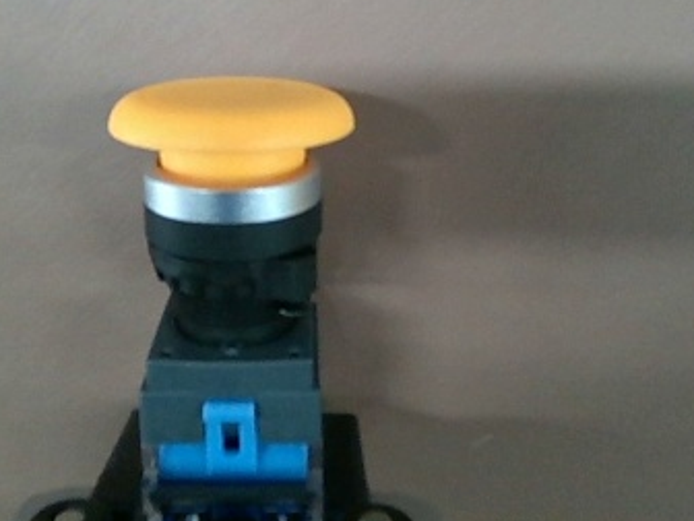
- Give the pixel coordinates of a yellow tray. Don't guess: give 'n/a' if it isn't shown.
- n/a
- Is there a yellow button in view?
- yes
- Give a pixel on the orange-capped button, and its distance along the optical axis in m. Don't guess: give 'n/a' if it isn't shown.
- x=230, y=129, 0.122 m
- what is distance of pixel x=628, y=321 to the camera
- 0.158 m
- Along the viewing direction, how far away is pixel x=459, y=244?
- 0.157 m
